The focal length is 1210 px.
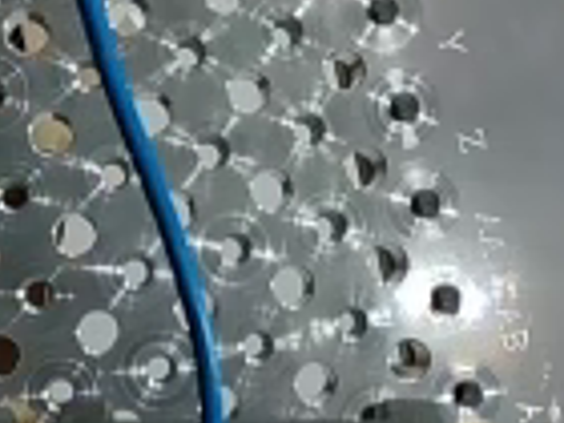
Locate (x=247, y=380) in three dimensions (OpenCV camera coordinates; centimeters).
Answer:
(-0.7, 3.4, 24.0)

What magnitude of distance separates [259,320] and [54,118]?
0.185 feet

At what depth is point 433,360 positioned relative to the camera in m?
0.246

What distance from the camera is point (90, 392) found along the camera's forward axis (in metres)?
0.234

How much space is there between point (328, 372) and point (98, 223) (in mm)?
55

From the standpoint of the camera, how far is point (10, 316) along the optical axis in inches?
9.15

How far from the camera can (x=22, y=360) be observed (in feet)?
0.761

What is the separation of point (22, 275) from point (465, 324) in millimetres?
90

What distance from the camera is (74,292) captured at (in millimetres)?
235

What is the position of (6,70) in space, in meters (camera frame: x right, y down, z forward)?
(-0.053, -0.027, 0.235)

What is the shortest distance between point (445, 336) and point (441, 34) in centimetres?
6.1

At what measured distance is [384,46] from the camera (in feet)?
0.815

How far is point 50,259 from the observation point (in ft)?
0.769

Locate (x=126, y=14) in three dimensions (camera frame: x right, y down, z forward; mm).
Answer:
(-31, -39, 242)

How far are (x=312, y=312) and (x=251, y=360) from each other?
16mm

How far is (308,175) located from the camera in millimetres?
244

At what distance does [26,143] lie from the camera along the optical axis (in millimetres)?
235

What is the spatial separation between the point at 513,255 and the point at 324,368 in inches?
1.79
